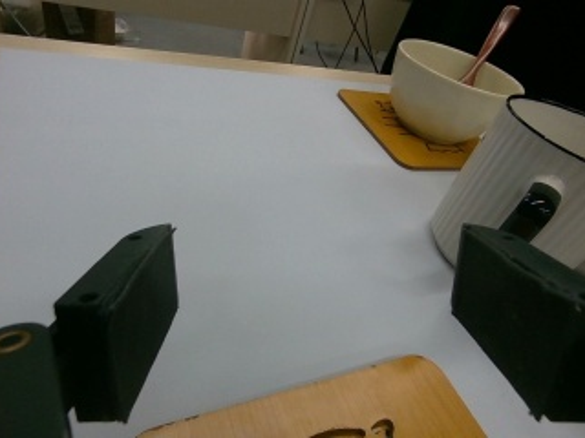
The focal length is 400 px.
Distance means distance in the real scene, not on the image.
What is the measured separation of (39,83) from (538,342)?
0.34m

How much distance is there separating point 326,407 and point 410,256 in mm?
126

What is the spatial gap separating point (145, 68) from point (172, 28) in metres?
2.25

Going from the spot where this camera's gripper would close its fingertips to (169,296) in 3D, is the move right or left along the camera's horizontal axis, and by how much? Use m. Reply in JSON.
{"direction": "left", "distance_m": 0.036}

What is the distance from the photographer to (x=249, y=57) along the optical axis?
6.980 feet

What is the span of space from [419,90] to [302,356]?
265 millimetres

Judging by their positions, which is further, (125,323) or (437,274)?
(437,274)

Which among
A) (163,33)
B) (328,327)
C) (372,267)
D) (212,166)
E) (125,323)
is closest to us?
(125,323)

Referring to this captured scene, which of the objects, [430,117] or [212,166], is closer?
[212,166]

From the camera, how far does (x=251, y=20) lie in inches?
64.47

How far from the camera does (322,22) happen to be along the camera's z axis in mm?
1761

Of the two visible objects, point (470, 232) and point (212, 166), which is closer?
point (470, 232)

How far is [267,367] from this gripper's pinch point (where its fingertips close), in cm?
8.3

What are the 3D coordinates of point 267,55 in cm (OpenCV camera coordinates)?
(-12.1, -79.5, 192.1)

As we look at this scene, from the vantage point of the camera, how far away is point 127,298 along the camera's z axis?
70 mm

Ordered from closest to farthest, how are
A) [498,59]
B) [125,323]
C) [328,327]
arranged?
[125,323] < [328,327] < [498,59]

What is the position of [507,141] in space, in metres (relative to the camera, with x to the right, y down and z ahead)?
(0.114, -0.041, 0.213)

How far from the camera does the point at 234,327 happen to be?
18.2 cm

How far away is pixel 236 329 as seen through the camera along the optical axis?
181 mm

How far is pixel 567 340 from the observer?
69mm

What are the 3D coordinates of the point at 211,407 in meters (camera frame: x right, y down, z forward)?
(-0.032, 0.074, 0.153)

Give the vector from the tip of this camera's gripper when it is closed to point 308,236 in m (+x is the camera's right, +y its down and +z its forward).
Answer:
(0.003, 0.003, 0.128)

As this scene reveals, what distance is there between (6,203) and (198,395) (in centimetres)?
14.2

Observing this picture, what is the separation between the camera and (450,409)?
170mm

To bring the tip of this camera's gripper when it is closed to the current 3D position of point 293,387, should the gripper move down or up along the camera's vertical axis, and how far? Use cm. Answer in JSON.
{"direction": "down", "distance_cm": 6.4}

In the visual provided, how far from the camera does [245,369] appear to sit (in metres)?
0.17

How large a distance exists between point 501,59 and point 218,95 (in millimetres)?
1254
